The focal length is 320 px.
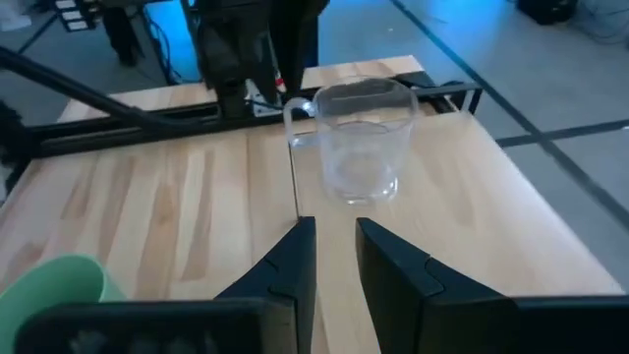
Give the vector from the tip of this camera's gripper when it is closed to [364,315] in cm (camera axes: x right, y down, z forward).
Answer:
(2.2, 7.1, 9.5)

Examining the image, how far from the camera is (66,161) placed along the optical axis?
54.2 centimetres

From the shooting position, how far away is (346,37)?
284.2 cm

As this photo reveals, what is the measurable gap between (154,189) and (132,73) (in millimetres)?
2158

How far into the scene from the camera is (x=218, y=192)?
479 millimetres

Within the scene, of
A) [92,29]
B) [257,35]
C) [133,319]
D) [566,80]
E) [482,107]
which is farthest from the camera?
[566,80]

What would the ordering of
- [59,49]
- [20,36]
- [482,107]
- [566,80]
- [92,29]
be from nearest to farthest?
[92,29]
[482,107]
[566,80]
[59,49]
[20,36]

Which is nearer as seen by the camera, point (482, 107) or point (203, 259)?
point (203, 259)

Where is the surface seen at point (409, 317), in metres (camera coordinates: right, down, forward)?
(0.020, 0.030, 0.067)

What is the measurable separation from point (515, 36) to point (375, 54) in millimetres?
1255

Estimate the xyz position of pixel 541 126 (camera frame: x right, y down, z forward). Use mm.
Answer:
(1354, -292, 1877)

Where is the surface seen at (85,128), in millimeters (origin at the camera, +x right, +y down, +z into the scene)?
(-413, -86, 575)

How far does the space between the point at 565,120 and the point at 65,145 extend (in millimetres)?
2399

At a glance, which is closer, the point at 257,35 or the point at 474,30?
the point at 257,35

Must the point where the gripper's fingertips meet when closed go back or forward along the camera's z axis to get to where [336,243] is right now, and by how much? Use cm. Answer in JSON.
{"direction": "forward", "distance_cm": 13.2}

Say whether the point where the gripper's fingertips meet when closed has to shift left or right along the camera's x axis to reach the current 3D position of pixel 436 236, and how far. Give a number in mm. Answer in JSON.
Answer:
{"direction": "right", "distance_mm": 83}

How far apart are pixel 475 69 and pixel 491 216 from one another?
8.287 ft

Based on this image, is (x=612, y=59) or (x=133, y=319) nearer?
(x=133, y=319)

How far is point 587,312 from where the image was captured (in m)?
0.036

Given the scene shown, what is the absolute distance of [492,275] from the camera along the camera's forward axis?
0.712ft

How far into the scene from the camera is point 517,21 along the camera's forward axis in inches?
115.43

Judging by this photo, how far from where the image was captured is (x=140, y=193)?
485 millimetres

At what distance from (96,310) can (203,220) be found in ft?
1.416

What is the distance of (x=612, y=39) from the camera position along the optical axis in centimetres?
259.2

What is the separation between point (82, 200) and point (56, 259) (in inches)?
9.81

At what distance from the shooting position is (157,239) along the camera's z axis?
42.5 cm

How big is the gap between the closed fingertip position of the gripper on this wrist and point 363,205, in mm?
159
